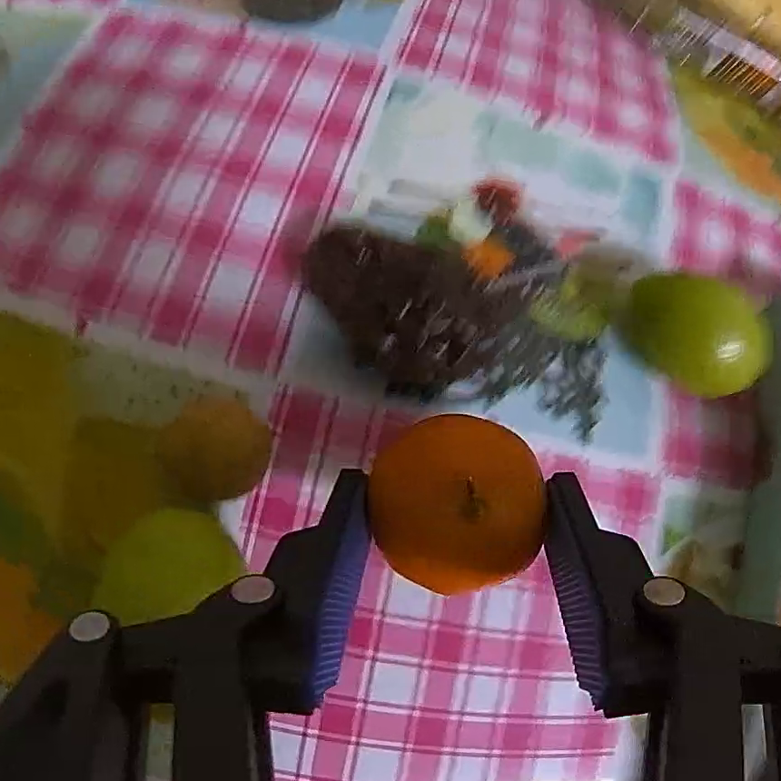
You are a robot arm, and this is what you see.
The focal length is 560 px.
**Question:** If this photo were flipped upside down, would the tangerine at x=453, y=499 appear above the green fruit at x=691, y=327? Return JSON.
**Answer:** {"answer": "yes"}

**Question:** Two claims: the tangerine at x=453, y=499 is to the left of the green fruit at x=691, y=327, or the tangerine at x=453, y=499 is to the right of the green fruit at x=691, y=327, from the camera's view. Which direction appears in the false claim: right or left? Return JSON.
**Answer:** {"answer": "right"}

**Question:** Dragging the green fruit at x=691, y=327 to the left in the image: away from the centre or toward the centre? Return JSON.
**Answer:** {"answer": "toward the centre"}

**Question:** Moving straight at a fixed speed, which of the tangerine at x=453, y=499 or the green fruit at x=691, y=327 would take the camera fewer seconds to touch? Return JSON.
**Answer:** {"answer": "the tangerine"}

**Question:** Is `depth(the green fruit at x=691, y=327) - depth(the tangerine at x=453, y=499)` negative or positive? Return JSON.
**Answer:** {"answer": "positive"}

